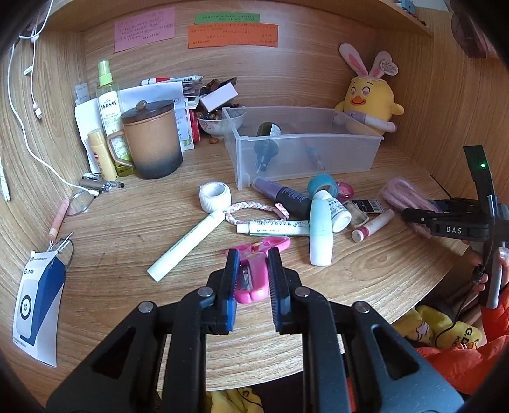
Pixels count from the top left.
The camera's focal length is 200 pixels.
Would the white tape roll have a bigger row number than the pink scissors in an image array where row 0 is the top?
no
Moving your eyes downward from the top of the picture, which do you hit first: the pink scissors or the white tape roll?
the white tape roll
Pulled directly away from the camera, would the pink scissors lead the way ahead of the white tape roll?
no
